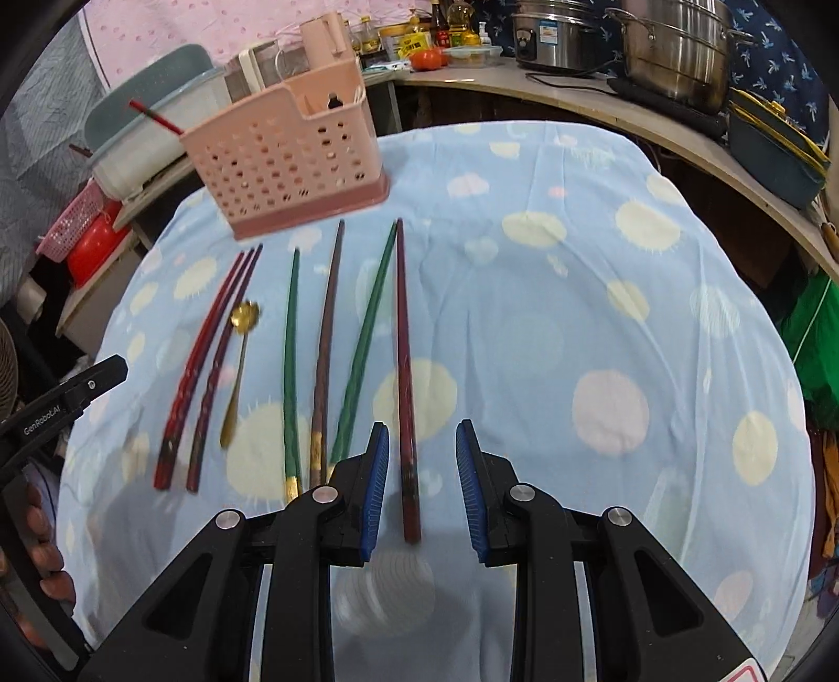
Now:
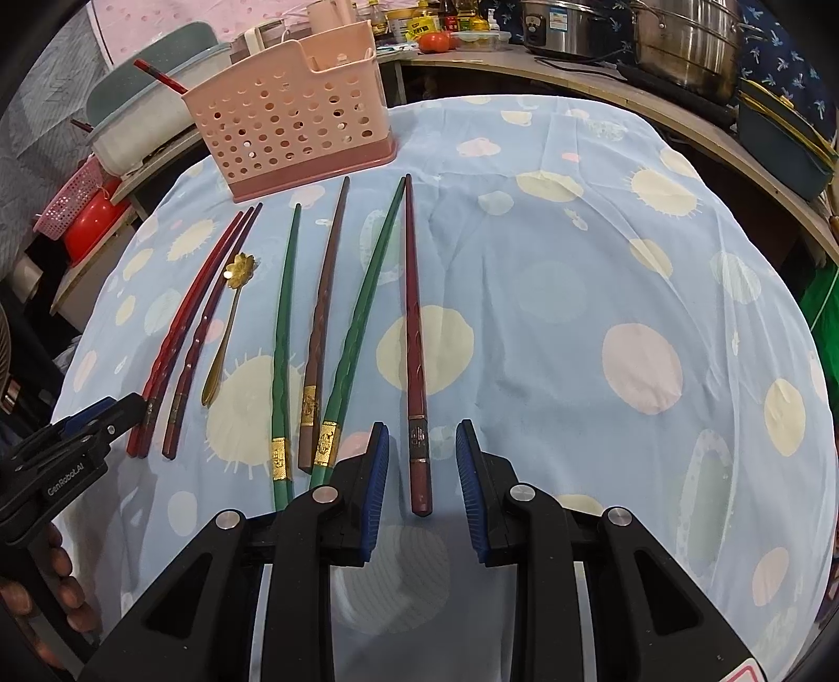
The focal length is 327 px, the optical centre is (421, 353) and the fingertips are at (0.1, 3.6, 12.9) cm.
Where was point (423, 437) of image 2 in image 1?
[413, 478]
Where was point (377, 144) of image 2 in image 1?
[369, 185]
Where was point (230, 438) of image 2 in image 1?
[249, 477]
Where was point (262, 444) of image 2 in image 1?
[278, 483]
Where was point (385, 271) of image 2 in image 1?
[379, 323]
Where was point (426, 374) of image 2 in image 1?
[416, 423]
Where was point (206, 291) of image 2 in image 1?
[214, 335]
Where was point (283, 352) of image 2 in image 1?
[291, 401]
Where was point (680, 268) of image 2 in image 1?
[658, 308]
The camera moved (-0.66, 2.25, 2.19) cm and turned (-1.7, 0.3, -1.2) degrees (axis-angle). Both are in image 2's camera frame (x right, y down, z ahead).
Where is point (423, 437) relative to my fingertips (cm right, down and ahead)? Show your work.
Match in image 1: (413, 478)
Lens distortion: too large to triangulate
Depth by eye: about 13.0 cm
Right of the camera = (x - centre x) * depth / focal length = (423 - 421) * 13.0 / 327 = 0.1 cm
Down from the camera = (y - centre y) * depth / focal length = (437 - 353) * 13.0 / 327 = 3.3 cm
From the fingertips = (right, down, depth) - fingertips = (0.1, 3.3, 13.0) - (0.1, 3.6, 12.9) = (0.0, -0.3, 0.1) cm
Between the fingers? yes
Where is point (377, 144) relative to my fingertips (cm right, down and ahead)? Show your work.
Match in image 1: (369, 185)
Lens distortion: too large to triangulate
Depth by eye: about 25.1 cm
Right of the camera: about -4.1 cm
Down from the camera: about -19.0 cm
From the fingertips = (right, down, depth) - fingertips = (-4.1, -19.0, 25.1) - (0.1, 3.6, 12.9) = (-4.2, -22.6, 12.2) cm
Between the fingers? no
